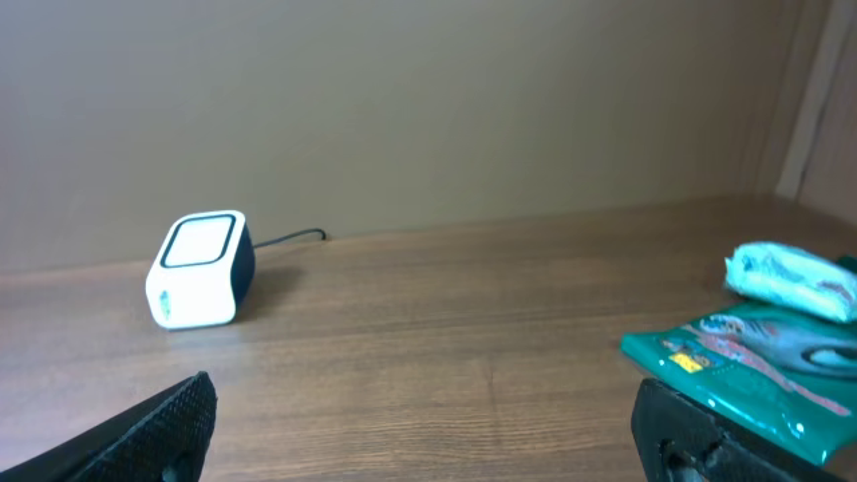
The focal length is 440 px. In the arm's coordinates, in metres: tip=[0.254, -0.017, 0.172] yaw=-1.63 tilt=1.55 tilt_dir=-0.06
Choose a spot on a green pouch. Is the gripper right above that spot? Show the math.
Green pouch: at (759, 360)
Spot straight below the gripper: below the picture
Error right in the picture ≈ 0.239 m
Error up in the picture ≈ 0.186 m
Picture right, in the arm's axes = (cos(yaw), sin(yaw)) = (cos(-1.63), sin(-1.63)) = (-0.059, -0.998)
Picture up, in the arm's axes = (-sin(yaw), cos(yaw)) = (0.998, -0.059)
Move = error right × picture right + error up × picture up = 0.239 × (-0.059, -0.998) + 0.186 × (0.998, -0.059) = (0.172, -0.249) m
New position = tip + move = (0.254, -0.017) + (0.172, -0.249) = (0.426, -0.266) m
Distance to move = √(0.172² + (-0.249)²) = 0.303 m
Lined up (within 0.02 m)? 0.303 ≥ 0.02, so no
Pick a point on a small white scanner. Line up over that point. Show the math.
Small white scanner: at (204, 267)
Spot straight below the gripper: below the picture
Error right in the picture ≈ -0.246 m
Error up in the picture ≈ 0.325 m
Picture right, in the arm's axes = (cos(yaw), sin(yaw)) = (cos(-1.63), sin(-1.63)) = (-0.059, -0.998)
Picture up, in the arm's axes = (-sin(yaw), cos(yaw)) = (0.998, -0.059)
Move = error right × picture right + error up × picture up = -0.246 × (-0.059, -0.998) + 0.325 × (0.998, -0.059) = (0.339, 0.226) m
New position = tip + move = (0.254, -0.017) + (0.339, 0.226) = (0.593, 0.209) m
Distance to move = √(0.339² + 0.226²) = 0.407 m
Already lined up (within 0.02 m)? 0.407 ≥ 0.02, so no
